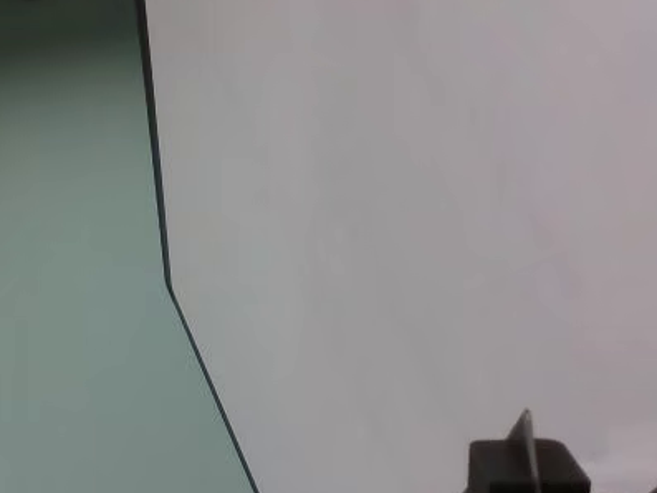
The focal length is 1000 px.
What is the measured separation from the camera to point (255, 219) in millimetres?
553

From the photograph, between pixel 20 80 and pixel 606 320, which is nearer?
pixel 606 320

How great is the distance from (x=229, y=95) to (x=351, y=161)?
16.0cm

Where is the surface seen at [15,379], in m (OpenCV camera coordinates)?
(-0.499, 0.212, 1.566)

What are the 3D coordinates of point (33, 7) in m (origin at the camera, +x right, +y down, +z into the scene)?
(-0.563, -0.456, 1.923)

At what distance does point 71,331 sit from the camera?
1617 mm

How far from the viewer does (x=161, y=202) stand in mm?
828

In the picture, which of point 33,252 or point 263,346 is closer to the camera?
point 263,346

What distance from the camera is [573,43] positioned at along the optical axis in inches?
9.08

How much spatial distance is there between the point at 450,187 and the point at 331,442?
0.275 m

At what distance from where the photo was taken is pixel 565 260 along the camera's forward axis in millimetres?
261

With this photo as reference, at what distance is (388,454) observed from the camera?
45.6cm

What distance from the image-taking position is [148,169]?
1.788 meters

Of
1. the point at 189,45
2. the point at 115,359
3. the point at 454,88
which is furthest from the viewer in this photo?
the point at 115,359

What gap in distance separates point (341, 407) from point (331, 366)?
0.88 inches

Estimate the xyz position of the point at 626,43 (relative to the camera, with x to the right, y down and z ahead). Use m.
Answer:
(0.061, -0.041, 0.214)

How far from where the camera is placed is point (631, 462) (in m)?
0.261

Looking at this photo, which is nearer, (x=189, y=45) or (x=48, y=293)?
(x=189, y=45)

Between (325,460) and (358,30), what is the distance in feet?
1.023

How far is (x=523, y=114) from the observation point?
0.257 metres

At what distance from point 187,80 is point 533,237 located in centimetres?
36.7

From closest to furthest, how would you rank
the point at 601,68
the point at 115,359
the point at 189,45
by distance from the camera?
the point at 601,68, the point at 189,45, the point at 115,359

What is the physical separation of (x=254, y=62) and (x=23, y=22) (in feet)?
5.167
